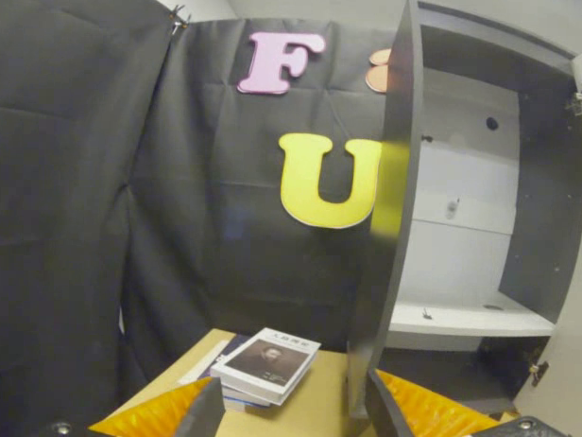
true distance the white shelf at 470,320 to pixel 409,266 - 270 mm
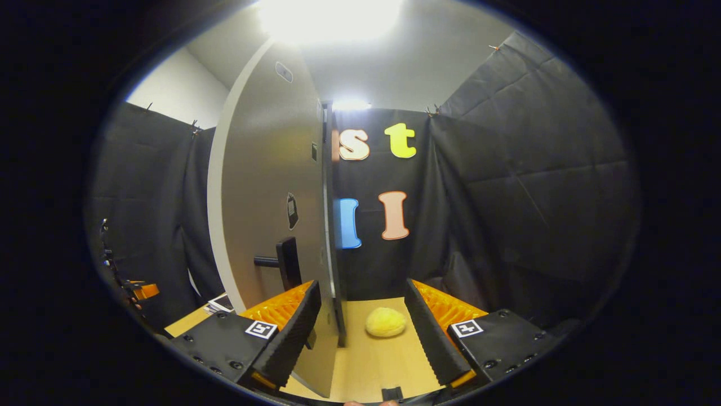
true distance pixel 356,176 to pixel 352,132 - 286 mm
